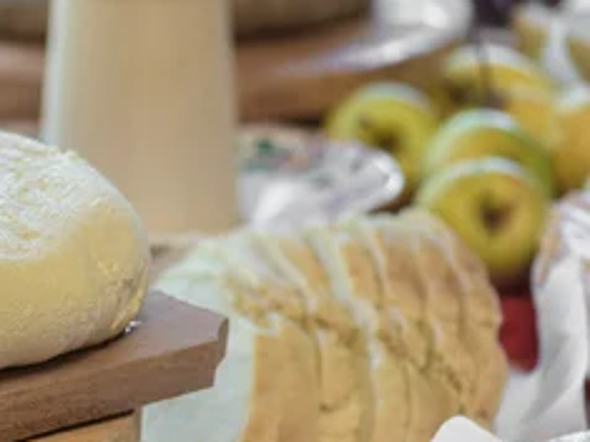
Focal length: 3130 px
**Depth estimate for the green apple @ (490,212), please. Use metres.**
1.52 m

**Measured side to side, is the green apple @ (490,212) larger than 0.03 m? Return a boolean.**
True

